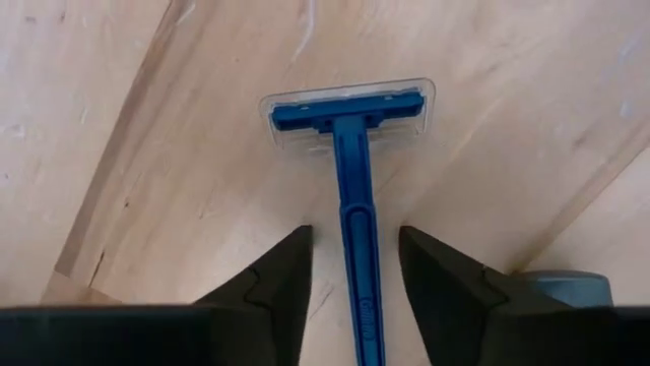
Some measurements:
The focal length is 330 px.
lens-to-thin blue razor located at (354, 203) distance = 8.5cm
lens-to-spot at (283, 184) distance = 10.2cm
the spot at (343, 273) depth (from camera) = 11.3cm
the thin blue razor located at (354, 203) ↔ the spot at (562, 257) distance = 7.8cm
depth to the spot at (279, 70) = 9.1cm
